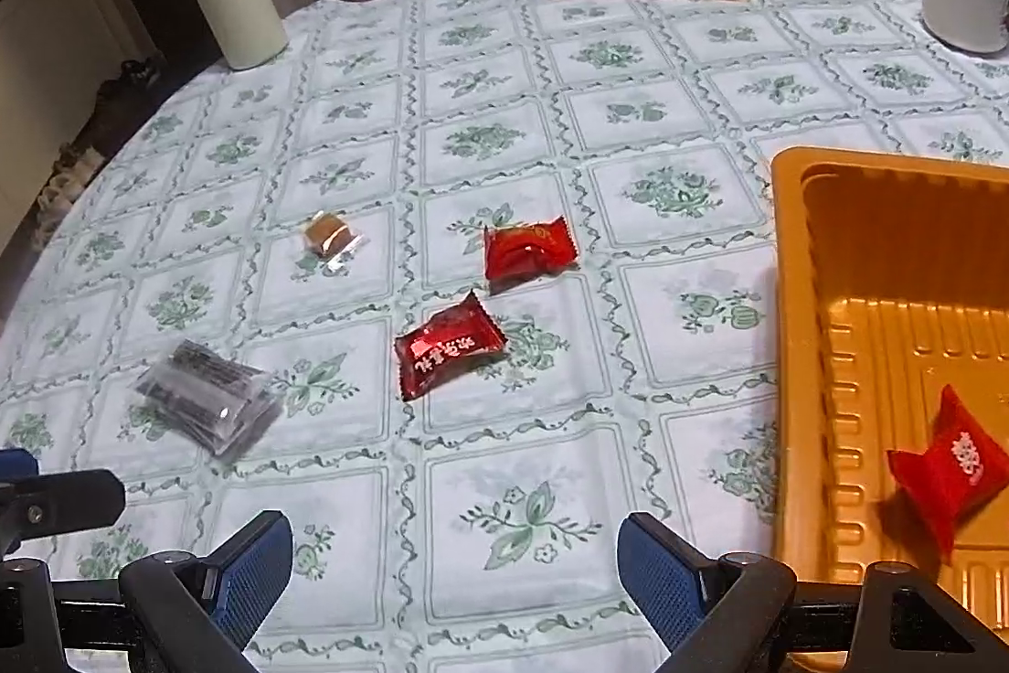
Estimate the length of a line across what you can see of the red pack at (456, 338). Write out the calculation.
Real span: about 4.9 cm
Opposite edges: (400, 372), (490, 318)
Span in the image = sqrt((490 - 400)^2 + (372 - 318)^2) = 105 px
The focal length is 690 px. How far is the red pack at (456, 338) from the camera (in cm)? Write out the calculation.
Distance = focal length * real span / span in the image = 690 * 4.9 / 105 = 32.2 cm
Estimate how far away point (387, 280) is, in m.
0.368
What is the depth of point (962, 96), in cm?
34.9
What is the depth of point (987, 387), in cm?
23.3
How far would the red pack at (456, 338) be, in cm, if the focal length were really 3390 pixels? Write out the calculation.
Distance = focal length * real span / span in the image = 3390 * 4.9 / 105 = 158.2 cm
